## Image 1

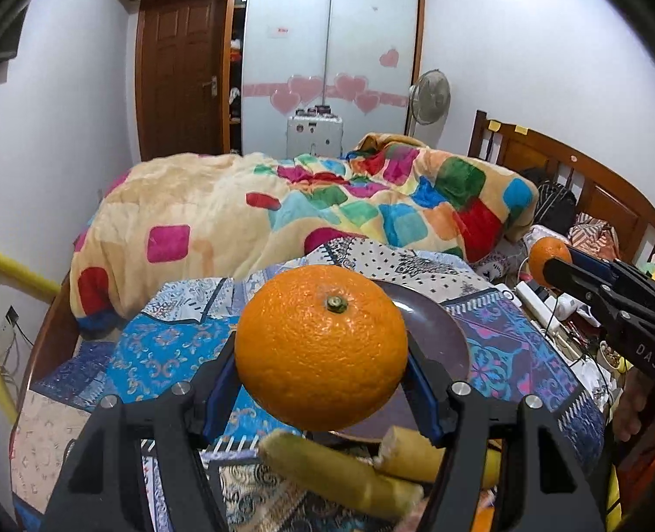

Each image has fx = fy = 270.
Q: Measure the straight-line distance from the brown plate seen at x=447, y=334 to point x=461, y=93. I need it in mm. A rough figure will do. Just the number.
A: 1903
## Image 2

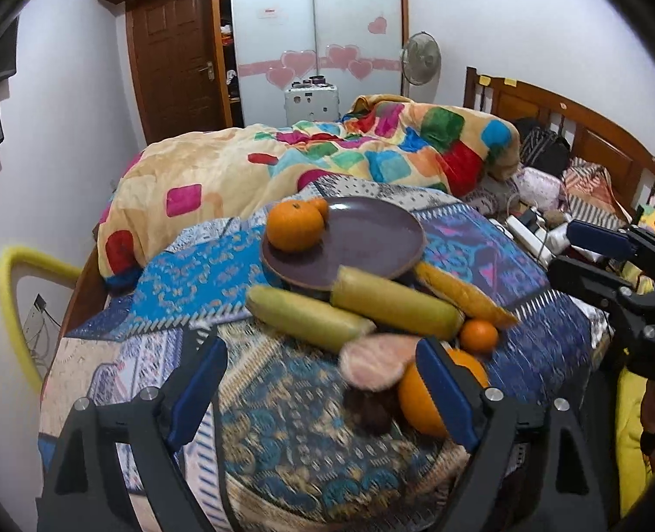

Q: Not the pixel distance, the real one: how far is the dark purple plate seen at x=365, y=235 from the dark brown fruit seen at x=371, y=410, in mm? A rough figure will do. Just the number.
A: 221
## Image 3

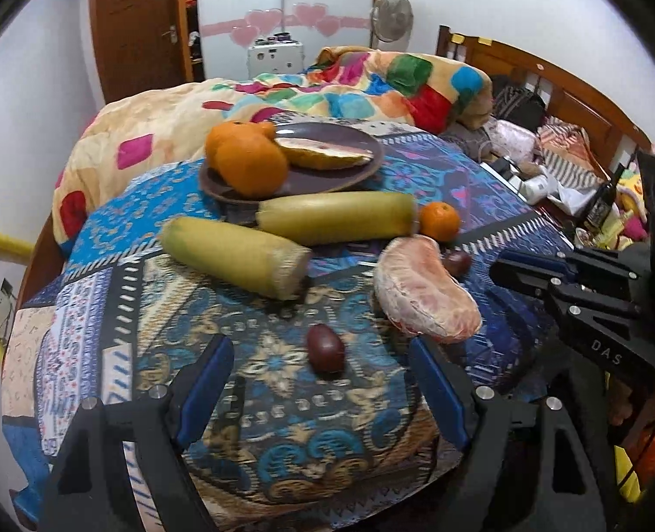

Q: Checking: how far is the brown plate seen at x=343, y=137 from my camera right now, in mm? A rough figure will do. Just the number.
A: 296
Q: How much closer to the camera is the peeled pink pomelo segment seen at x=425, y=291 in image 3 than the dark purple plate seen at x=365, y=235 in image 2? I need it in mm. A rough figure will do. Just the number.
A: 205
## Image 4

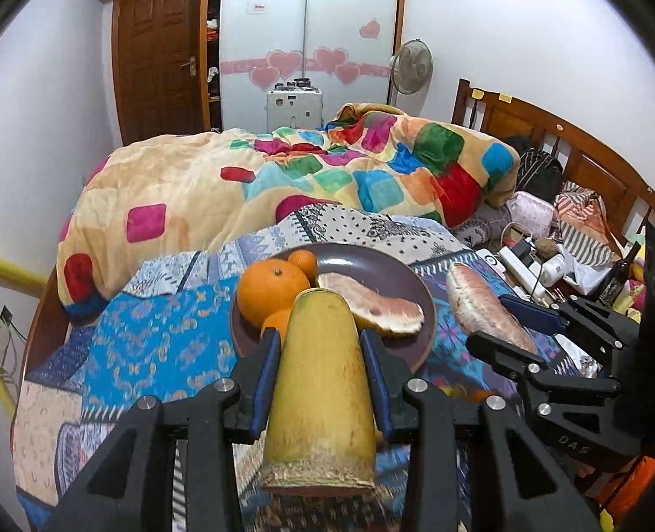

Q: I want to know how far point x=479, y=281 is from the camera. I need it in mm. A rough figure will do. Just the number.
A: 167
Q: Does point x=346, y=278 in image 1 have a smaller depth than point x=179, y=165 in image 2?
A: Yes
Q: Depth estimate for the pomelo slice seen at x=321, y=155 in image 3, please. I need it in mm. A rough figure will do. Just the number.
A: 233
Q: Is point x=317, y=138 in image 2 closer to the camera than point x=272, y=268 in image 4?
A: No
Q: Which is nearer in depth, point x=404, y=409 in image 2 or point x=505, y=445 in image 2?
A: point x=505, y=445 in image 2
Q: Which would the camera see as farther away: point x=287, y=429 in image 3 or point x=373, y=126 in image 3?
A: point x=373, y=126 in image 3
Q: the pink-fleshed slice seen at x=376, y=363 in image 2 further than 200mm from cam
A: No
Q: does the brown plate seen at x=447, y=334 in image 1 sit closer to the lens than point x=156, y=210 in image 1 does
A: Yes
